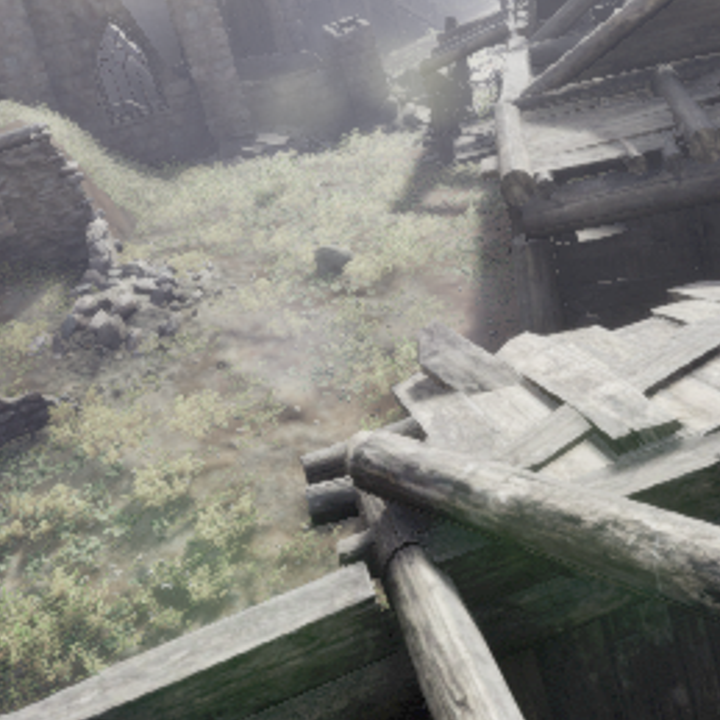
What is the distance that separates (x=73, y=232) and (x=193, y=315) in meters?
4.58

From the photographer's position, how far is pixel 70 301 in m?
16.9

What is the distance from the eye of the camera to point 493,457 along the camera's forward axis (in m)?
6.52

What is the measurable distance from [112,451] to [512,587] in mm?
8566

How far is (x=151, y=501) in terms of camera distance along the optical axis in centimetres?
1222

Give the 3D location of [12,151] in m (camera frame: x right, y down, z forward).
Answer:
(-7.12, -4.33, 17.73)

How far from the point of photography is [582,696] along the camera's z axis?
20.8 feet

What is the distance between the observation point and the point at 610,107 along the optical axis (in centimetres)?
1163

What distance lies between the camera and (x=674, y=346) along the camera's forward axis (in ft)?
23.8

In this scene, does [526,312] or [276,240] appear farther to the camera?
[276,240]

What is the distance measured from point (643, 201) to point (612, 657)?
579cm

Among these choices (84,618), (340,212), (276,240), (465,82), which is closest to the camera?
(84,618)

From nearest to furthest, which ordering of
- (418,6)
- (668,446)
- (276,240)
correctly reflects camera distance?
1. (668,446)
2. (276,240)
3. (418,6)

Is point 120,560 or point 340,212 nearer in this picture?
point 120,560

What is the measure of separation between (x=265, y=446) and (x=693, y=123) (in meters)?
7.17

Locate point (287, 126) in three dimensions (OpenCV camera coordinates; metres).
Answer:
(-2.33, -7.59, 27.65)

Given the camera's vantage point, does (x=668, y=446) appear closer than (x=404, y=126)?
Yes

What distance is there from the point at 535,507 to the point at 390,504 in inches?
55.9

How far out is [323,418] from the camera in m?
13.4

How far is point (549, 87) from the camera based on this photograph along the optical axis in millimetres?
12101

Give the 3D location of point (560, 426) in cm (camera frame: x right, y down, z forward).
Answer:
(144, 42, 660)

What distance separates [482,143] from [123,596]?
1540cm

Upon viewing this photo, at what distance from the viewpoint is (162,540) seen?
11.9 metres
